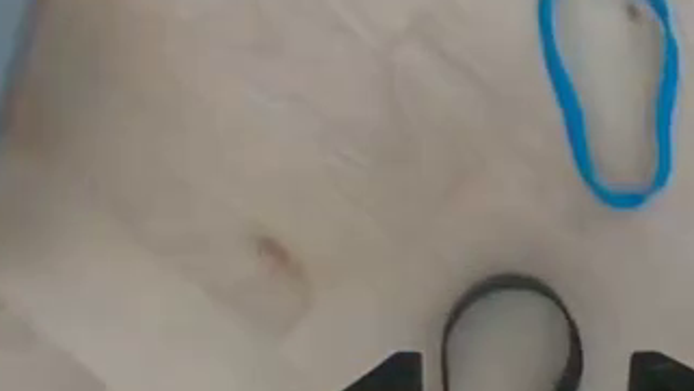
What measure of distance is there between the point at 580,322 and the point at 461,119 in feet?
0.249

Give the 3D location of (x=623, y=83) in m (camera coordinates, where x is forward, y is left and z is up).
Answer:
(0.207, -0.084, 0.035)

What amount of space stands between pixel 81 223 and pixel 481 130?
0.130 m

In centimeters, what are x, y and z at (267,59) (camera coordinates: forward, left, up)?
(22.2, 2.3, 4.1)

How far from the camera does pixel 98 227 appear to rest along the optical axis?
0.236m

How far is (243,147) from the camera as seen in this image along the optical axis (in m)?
0.226

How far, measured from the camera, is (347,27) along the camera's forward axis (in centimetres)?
21.7

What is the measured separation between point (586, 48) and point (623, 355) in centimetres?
9.9

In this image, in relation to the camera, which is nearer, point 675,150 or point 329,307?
point 675,150

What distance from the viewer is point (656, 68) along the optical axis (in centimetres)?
20.5

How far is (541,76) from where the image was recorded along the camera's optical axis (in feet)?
0.691

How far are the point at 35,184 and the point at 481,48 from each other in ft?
0.476

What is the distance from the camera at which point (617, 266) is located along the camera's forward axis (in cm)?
21.3

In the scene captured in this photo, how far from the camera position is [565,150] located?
0.695 feet

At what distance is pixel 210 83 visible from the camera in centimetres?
22.5

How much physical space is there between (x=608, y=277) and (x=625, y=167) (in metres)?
0.036

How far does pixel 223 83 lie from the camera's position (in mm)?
225

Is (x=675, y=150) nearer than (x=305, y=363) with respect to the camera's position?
Yes

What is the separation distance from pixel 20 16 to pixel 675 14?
7.70 inches

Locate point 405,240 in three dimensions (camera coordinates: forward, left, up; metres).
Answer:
(0.222, -0.019, -0.015)
